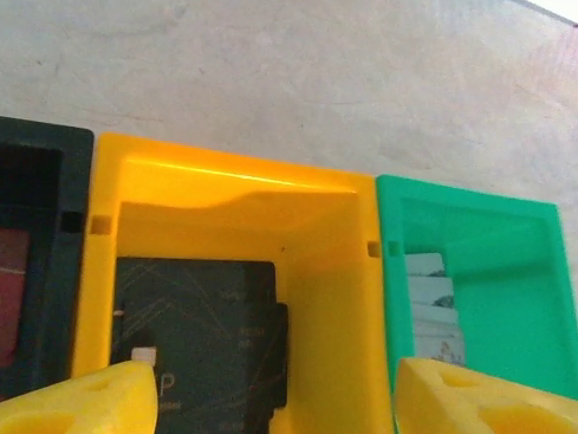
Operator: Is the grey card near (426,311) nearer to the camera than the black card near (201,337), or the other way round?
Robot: the black card
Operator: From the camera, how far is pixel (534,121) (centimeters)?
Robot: ~40.3 centimeters
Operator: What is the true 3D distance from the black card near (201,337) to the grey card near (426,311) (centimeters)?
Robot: ~14.4 centimeters
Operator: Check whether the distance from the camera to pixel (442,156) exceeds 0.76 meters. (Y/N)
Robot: N
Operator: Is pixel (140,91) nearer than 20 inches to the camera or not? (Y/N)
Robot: Y
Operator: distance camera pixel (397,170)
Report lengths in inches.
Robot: ~12.7 inches
